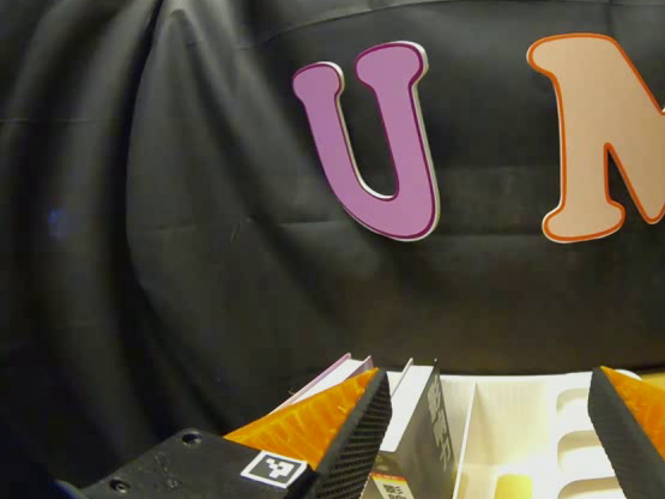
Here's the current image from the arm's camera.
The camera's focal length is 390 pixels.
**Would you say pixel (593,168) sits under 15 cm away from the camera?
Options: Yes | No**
No

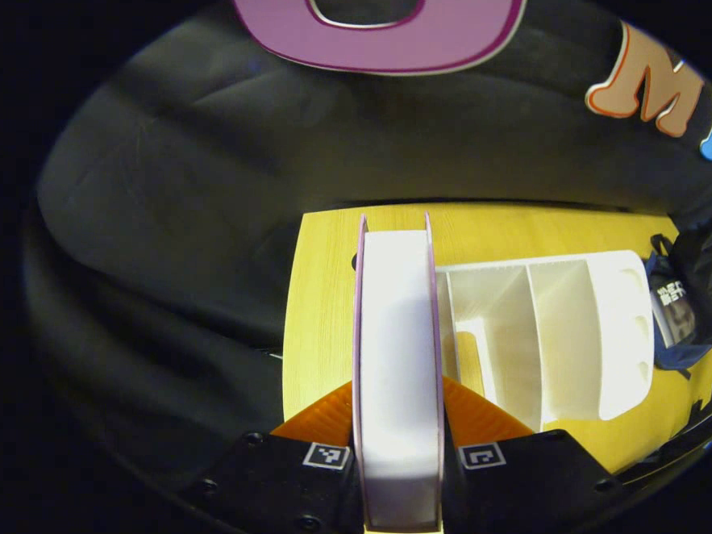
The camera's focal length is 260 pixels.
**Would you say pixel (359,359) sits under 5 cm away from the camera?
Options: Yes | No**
No

